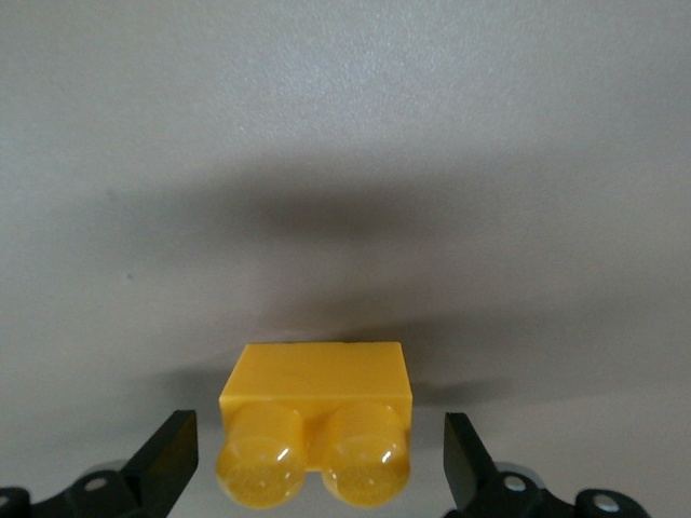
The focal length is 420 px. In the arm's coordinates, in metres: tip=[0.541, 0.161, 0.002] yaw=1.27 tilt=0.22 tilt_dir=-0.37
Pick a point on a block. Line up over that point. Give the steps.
Block: pixel (325, 407)
Going straight down, the gripper lands at: (324, 405)
Offset right in the image: about 0.004 m
Offset up in the image: about 0.023 m
Image right, in the arm's axes = (cos(yaw), sin(yaw)) = (cos(1.27), sin(1.27)) = (0.296, 0.955)
Image up, in the arm's axes = (-sin(yaw), cos(yaw)) = (-0.955, 0.296)
Move = offset right * image right + offset up * image up = 0.004 * (0.296, 0.955) + 0.023 * (-0.955, 0.296) = (-0.021, 0.011) m
Goal = tip + move = (0.541, 0.161) + (-0.021, 0.011) = (0.520, 0.172) m
Length of the move = sqrt((-0.021)^2 + 0.011^2) = 0.024 m
Already lined up (within 0.02 m)? 0.024 >= 0.02, so no
